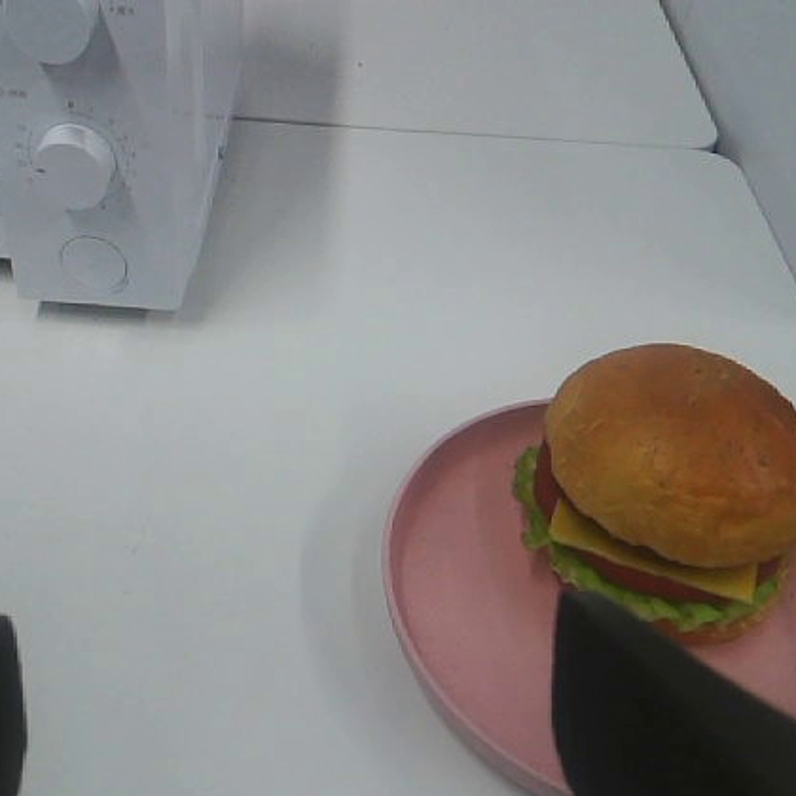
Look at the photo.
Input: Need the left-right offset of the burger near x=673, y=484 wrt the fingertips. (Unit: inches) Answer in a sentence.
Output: The left/right displacement of the burger near x=673, y=484 relative to the tool tip is 5.8 in right.
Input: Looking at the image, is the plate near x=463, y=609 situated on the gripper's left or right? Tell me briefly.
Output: Measured against the claw, the plate near x=463, y=609 lies right.
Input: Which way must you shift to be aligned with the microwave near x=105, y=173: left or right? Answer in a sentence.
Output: With respect to the fingers, the microwave near x=105, y=173 is located on the left.
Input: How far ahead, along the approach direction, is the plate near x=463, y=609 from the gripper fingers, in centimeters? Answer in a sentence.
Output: Projected onto the approach axis, the distance from the fingertips to the plate near x=463, y=609 comes to 25.7 cm.
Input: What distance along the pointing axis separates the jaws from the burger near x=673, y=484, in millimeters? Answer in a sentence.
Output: Ignoring sideways offset, the burger near x=673, y=484 is ahead of the fingertips along the gripper's pointing direction by 226 mm.
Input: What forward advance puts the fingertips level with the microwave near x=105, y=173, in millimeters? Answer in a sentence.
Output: Moving straight along its axis, the tool tip reaches the level of the microwave near x=105, y=173 after 367 mm.
